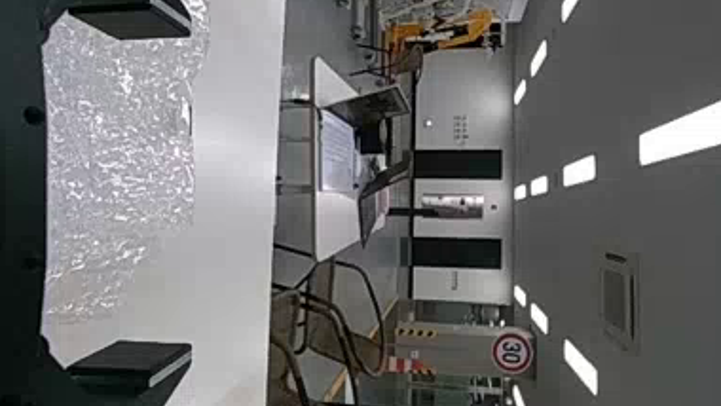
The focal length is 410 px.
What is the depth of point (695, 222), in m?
2.662
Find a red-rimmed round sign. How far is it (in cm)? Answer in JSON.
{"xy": [511, 351], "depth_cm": 452.8}
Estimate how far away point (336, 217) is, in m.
1.369
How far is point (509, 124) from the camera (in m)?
7.454
